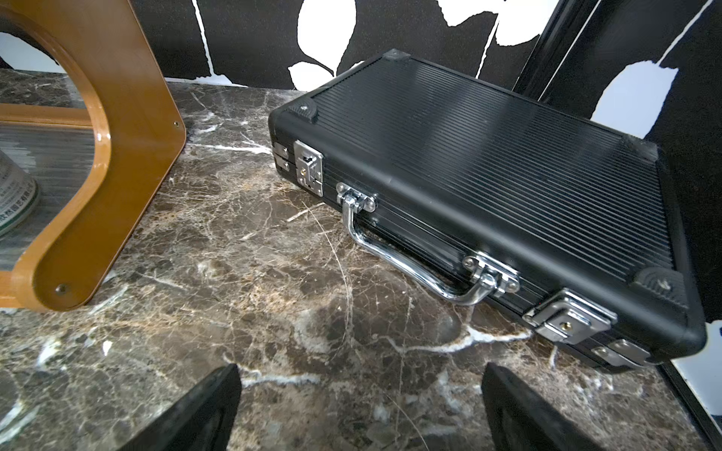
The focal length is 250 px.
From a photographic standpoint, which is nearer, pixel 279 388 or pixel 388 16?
pixel 279 388

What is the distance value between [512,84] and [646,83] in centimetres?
15.7

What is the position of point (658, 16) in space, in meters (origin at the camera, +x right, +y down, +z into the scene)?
(0.290, -0.193, 0.243)

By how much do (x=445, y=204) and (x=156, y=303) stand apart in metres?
0.201

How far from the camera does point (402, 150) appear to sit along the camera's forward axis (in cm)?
19.0

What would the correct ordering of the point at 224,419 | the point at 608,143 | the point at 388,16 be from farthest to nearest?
the point at 388,16
the point at 608,143
the point at 224,419

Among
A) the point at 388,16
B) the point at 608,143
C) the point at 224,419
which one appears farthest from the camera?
the point at 388,16

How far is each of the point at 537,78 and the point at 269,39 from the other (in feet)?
1.228

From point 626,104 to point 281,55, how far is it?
409 mm

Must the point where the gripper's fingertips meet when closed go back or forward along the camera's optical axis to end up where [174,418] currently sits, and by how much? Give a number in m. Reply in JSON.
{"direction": "back", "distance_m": 0.029}

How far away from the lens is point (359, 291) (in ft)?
0.616

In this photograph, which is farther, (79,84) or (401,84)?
(401,84)

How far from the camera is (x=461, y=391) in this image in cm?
15.4

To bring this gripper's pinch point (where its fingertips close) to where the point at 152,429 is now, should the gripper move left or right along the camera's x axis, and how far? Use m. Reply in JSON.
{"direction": "left", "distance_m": 0.052}

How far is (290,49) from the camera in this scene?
34.1 centimetres

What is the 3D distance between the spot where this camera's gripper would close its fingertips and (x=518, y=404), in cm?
5.1

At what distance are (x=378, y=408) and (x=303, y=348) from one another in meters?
0.055

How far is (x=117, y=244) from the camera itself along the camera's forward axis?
0.186 m

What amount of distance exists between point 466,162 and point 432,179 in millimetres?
36

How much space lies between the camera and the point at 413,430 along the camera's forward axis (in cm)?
14.1

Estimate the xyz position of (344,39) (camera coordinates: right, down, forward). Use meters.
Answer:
(-0.017, -0.237, 0.334)

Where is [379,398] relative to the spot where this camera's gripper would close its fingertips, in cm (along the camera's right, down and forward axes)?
(1.2, 4.1, 5.4)

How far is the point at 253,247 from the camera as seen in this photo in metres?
0.201

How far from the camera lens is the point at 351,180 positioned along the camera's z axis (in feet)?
0.622

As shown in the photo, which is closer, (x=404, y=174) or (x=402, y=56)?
(x=404, y=174)

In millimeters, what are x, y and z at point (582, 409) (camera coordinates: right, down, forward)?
(137, 101, 154)

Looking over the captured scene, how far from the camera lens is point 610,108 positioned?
28.2cm
